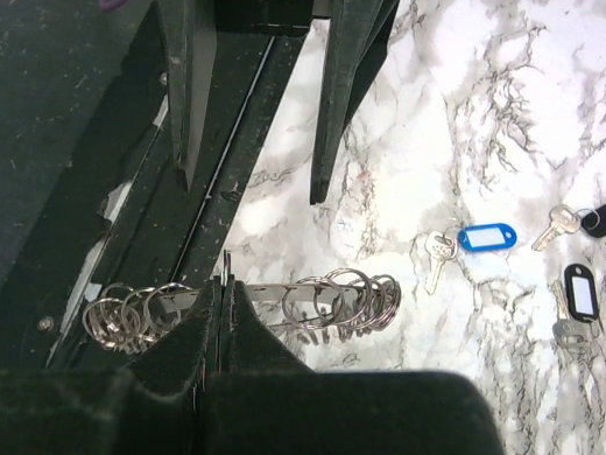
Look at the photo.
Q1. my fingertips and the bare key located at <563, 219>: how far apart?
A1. 0.363 metres in a straight line.

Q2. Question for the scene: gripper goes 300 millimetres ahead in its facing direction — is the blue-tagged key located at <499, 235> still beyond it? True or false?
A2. False.

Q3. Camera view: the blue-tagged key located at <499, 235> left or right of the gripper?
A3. Right for the blue-tagged key located at <499, 235>.

